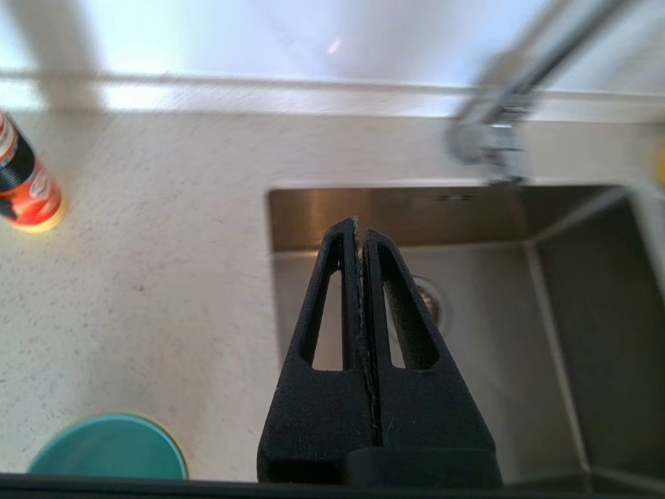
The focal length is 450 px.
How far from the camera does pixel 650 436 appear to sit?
59.9 centimetres

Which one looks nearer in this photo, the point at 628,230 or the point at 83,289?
the point at 83,289

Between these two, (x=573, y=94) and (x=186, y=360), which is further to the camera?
(x=573, y=94)

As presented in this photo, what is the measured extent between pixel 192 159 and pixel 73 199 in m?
0.12

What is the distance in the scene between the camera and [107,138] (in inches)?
17.06

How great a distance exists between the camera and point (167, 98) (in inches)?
17.56

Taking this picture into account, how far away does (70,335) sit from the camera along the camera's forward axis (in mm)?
370

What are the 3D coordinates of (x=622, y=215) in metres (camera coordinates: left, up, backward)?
(-0.398, 0.046, -0.632)

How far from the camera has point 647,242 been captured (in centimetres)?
60.3

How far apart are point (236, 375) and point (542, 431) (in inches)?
21.01

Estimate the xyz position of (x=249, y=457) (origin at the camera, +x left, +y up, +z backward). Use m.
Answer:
(0.073, -0.181, -0.384)

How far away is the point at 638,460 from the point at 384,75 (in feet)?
1.98

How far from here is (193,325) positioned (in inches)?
15.95

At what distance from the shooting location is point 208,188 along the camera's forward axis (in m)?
0.45

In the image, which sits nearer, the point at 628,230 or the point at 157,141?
the point at 157,141

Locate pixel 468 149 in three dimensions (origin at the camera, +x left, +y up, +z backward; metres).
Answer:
(-0.159, 0.117, -0.534)

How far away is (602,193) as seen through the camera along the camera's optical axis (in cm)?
64.1

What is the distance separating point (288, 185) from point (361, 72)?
0.14 m

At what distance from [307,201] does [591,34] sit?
1.075ft

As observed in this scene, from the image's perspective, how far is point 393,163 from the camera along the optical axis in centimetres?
52.6

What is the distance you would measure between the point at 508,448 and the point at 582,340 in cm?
19.9
